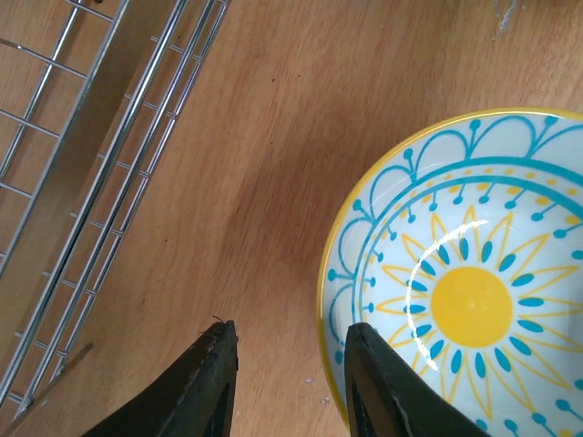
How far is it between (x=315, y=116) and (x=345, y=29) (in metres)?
0.050

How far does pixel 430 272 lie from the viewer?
14.2 centimetres

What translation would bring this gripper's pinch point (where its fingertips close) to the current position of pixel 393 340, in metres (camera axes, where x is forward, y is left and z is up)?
(0.043, -0.040, -0.015)

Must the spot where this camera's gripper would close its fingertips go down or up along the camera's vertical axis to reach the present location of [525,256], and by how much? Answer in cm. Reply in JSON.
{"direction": "up", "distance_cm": 1.8}

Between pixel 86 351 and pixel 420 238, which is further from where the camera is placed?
pixel 86 351

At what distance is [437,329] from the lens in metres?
0.142

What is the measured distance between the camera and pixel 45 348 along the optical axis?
0.613 feet

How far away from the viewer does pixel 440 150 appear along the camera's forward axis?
0.116 metres

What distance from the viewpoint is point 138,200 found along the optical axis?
18.9 centimetres

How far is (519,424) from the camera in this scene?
127 mm

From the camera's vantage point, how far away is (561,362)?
0.131m

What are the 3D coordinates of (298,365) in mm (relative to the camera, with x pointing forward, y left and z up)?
(188, -5, -79)

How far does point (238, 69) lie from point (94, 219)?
0.112 metres

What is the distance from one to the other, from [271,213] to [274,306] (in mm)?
49

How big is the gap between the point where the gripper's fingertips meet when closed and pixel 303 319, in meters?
0.095

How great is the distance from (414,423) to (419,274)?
0.097 metres

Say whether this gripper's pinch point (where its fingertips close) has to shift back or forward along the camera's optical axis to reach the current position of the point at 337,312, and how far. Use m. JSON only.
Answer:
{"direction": "forward", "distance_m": 0.019}

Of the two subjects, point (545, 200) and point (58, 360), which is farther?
point (58, 360)

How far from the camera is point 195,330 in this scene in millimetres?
189

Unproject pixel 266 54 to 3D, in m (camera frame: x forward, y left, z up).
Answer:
(0.190, 0.012, 0.087)

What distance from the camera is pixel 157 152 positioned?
0.619 feet

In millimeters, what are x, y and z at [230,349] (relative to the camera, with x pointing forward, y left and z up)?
(92, 15, -34)

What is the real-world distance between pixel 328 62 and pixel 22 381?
23.7cm

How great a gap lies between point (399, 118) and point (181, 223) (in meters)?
0.128
